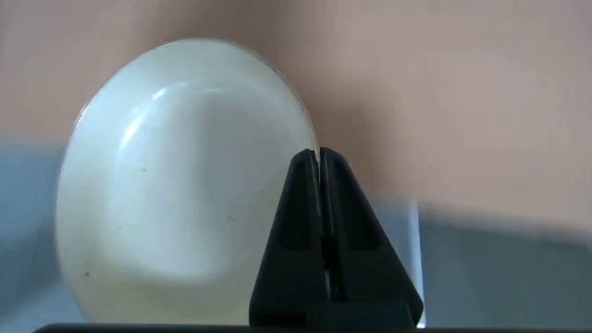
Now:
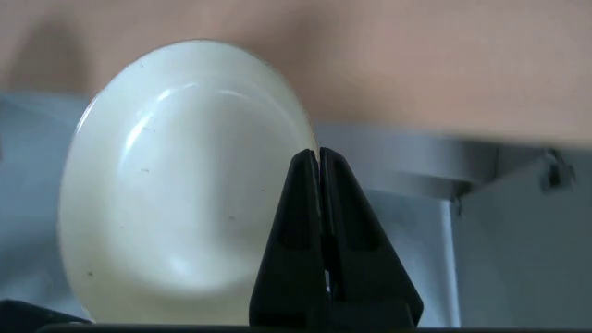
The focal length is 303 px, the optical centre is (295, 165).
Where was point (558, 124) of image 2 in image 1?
out of view
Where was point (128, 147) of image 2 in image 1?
moved
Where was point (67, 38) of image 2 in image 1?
out of view
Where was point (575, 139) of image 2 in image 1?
out of view
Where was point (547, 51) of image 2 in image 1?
out of view
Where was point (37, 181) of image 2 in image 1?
out of view
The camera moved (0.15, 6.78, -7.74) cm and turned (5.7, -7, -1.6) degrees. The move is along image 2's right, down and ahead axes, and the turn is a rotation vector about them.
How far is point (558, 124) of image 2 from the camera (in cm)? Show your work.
Same point in image 1: out of view, so can't triangulate
Estimated depth ≈ 20.0 cm
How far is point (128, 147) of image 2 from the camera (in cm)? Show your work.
Same point in image 1: it moved, so can't triangulate
Estimated depth ≈ 18.3 cm
